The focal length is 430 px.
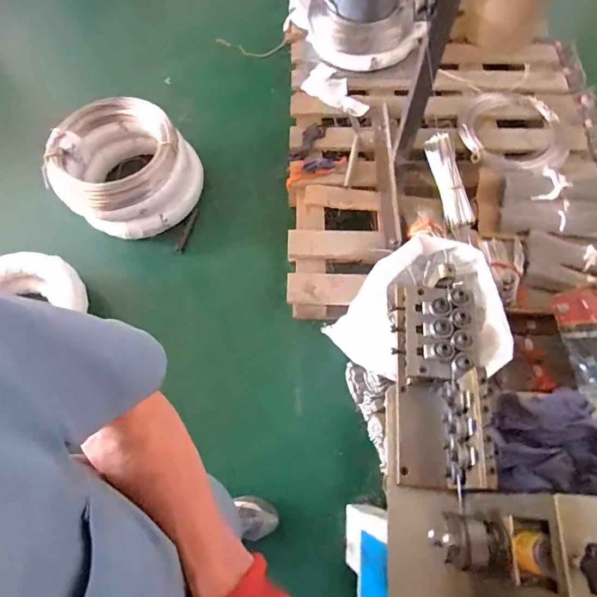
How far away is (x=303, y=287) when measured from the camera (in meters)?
1.319

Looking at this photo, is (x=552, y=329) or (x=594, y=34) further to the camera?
(x=594, y=34)

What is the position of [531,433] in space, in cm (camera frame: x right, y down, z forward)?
(36.1, 21.0, 66.7)

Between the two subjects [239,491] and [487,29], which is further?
[487,29]

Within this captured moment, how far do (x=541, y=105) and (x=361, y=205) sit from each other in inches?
28.22

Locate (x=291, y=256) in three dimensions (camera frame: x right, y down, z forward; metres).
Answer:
(-0.023, -0.133, 1.377)

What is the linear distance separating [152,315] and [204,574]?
149.7 cm

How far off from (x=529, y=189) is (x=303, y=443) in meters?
1.057

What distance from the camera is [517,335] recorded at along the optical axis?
129.3cm

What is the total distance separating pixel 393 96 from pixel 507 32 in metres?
0.557

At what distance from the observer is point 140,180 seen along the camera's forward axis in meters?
1.349

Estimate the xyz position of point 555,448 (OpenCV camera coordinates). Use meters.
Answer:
(0.391, 0.227, 0.655)

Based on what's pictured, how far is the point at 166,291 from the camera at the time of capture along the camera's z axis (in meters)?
1.720

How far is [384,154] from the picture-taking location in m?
1.441

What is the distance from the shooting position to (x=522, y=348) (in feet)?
4.177

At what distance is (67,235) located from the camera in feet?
5.551

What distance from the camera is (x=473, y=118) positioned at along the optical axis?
153.5cm

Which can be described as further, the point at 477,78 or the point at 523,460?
the point at 477,78

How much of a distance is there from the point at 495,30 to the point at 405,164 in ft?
2.388

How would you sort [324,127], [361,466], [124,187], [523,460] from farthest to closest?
[324,127] > [124,187] > [361,466] > [523,460]

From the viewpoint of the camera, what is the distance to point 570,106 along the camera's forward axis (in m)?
1.532

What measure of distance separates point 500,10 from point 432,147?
66.2 cm

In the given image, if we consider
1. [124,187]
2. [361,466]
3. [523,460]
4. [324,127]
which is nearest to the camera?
[523,460]
